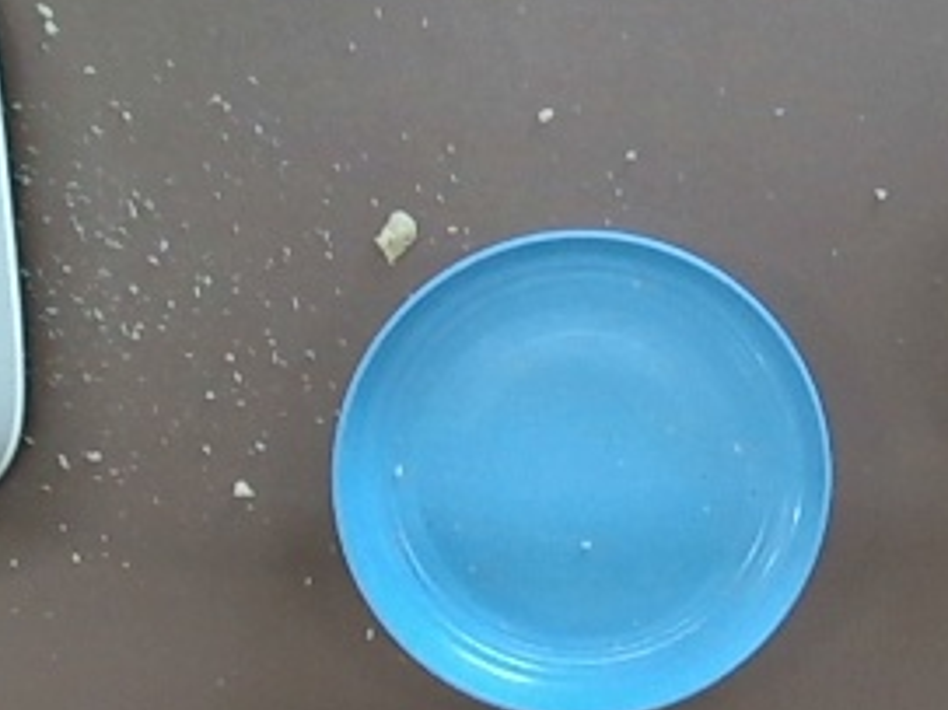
Query: Hey, how wide's the blue plate?
Result: Roughly 19.6 cm.
